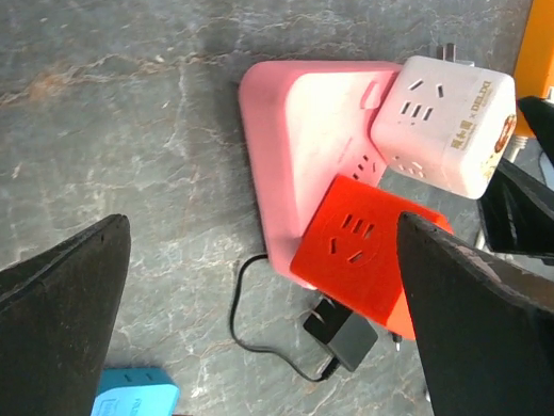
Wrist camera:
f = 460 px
> To find the white plug @ 446,117 in a copy of this photo flipped top-to-bottom, should you look on the right or left?
right
> If the black plug @ 343,331 were turned to face the white plug @ 446,117, would it be facing to the left or right in the photo?
right
